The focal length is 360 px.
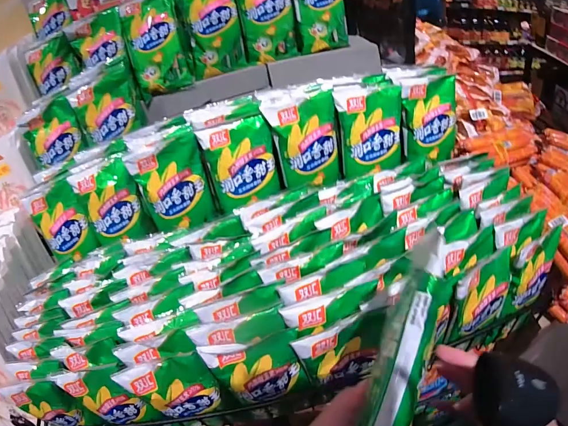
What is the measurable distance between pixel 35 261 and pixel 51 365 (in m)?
0.244

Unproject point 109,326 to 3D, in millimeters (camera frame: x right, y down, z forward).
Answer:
(-209, 133, 372)

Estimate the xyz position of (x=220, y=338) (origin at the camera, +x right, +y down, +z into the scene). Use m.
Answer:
(-0.069, 0.135, 0.364)

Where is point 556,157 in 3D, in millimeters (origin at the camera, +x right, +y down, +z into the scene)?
(512, -115, 516)

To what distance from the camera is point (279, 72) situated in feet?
2.071

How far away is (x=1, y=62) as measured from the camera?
0.441m

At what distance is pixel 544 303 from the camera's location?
43.8 centimetres

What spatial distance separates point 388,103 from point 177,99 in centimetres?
38.0

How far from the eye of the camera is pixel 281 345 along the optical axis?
352 millimetres

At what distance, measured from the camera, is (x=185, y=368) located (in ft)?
1.110

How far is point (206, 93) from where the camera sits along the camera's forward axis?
64.3 centimetres

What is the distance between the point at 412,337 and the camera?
0.195m

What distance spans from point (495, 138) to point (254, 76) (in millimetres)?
470

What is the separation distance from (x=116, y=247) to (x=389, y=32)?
64.8cm

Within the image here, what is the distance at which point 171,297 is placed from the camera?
40.5 centimetres

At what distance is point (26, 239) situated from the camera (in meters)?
0.493
